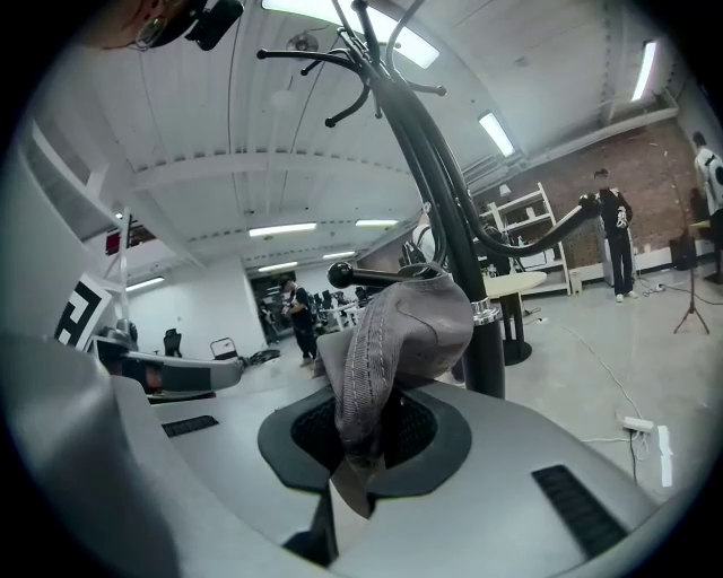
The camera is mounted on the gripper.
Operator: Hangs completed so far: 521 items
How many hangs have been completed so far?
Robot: 521 items
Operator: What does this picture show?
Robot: A fisheye view from a grey gripper shows a grey fabric item hanging on a black coat stand in a large white workspace, with people in the background.
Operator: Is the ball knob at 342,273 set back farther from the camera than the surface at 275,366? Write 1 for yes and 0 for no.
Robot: 0
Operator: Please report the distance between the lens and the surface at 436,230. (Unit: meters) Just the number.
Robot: 0.16
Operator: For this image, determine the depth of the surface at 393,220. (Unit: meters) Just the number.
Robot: 4.09
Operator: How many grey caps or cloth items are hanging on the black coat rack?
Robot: One
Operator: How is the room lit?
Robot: It is lit by bright white light panels on the ceiling.
